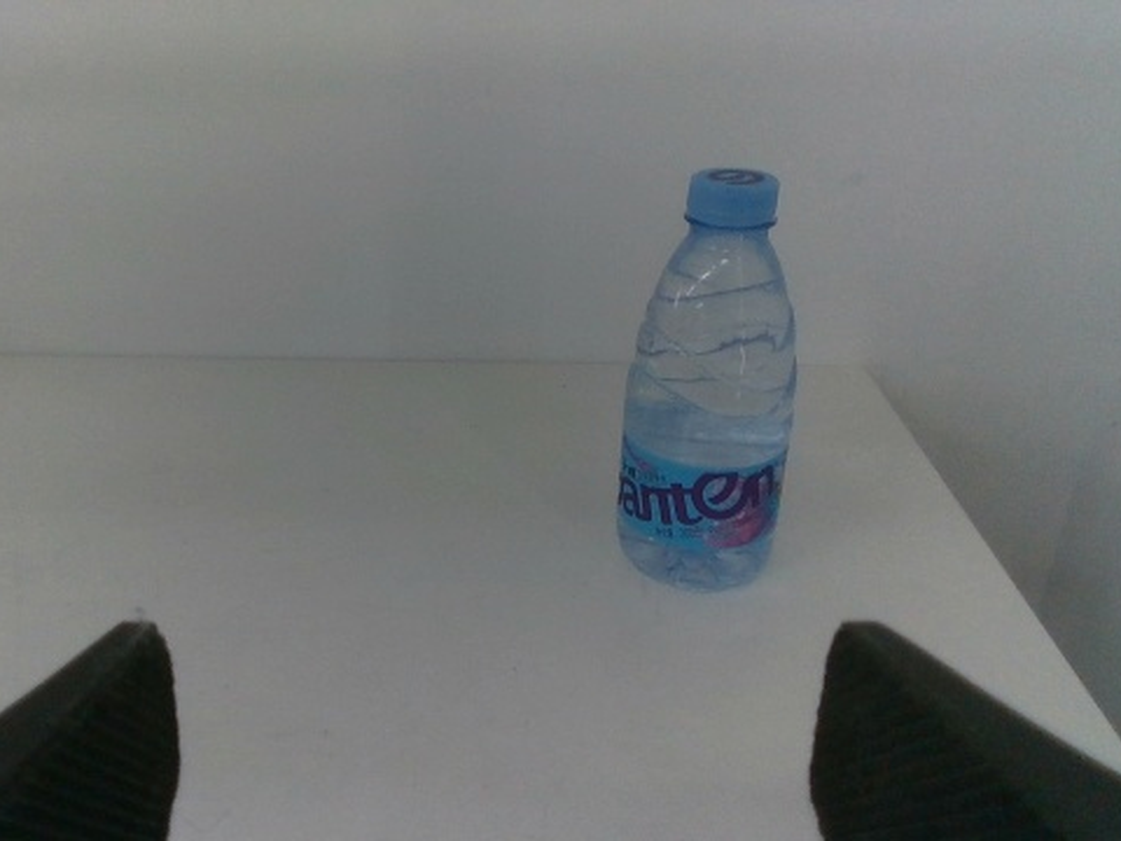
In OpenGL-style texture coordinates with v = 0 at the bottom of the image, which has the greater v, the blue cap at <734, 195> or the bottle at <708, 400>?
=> the blue cap
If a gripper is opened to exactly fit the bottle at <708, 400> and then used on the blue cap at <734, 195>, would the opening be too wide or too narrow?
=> too wide
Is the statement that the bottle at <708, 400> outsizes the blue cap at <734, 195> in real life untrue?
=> no
